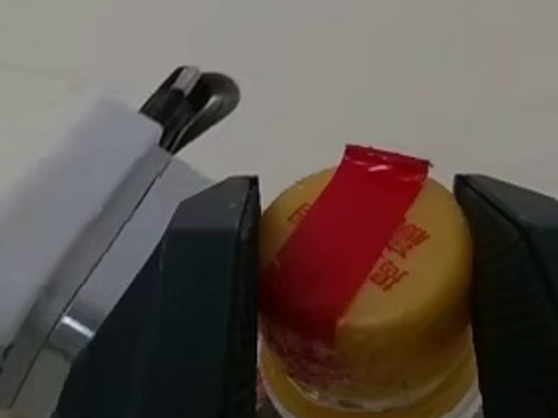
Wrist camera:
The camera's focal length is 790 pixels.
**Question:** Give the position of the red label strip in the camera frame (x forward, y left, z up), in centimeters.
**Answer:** (8.8, -0.5, -1.6)

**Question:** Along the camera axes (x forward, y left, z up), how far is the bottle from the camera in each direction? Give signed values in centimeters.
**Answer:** (9.4, -1.0, -3.4)

